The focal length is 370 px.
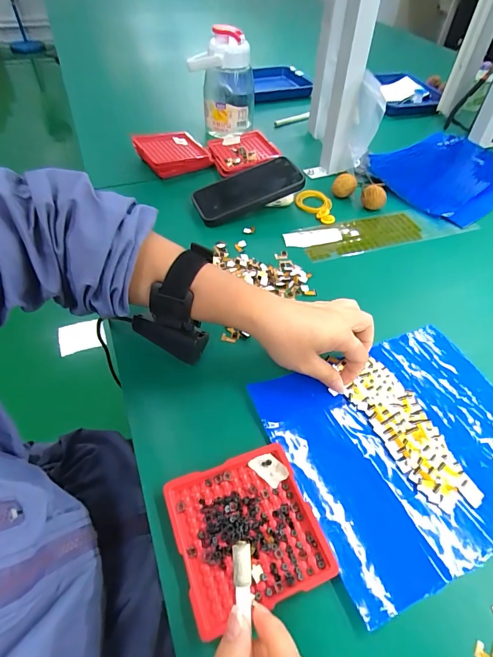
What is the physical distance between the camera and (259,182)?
542mm

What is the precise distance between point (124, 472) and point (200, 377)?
125mm

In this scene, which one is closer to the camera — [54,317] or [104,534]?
[104,534]

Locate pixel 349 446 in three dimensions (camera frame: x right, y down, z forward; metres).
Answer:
(0.090, 0.104, 0.323)

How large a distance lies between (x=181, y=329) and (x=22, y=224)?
14.7 cm

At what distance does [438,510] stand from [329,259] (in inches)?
12.28

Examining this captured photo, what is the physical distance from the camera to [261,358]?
0.38 metres

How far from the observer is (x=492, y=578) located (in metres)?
0.26

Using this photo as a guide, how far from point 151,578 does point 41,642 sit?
0.384ft

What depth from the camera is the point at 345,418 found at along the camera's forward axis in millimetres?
335

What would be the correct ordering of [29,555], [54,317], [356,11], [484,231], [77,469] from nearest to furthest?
[29,555] < [77,469] < [356,11] < [484,231] < [54,317]

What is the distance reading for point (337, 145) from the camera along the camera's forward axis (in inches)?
23.34

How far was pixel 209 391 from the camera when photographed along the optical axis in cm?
34.7

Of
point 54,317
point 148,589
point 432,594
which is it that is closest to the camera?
point 432,594

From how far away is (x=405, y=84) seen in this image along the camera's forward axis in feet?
2.96

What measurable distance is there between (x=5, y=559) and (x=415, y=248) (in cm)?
53.2

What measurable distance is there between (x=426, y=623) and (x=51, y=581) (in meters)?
0.25

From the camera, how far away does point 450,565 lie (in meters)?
0.26

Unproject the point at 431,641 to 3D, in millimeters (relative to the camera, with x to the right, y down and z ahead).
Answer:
(119, 201, 235)

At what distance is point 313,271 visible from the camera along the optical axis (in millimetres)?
471

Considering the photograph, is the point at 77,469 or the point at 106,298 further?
the point at 77,469

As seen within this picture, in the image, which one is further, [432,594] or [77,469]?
[77,469]

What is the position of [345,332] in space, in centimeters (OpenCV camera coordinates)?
(8.5, 0.4, 31.5)
